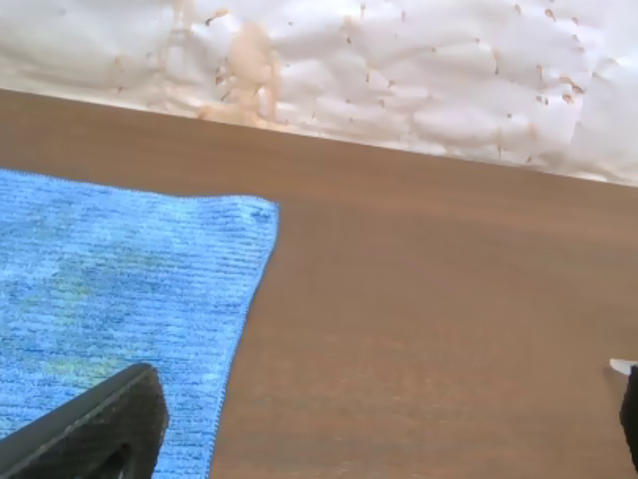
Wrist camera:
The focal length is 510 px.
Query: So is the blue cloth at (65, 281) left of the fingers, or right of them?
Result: Left.
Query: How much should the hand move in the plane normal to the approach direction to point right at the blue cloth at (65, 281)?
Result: 22.3 centimeters to the left and 12.1 centimeters down.
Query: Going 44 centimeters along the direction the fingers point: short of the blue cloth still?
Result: No.
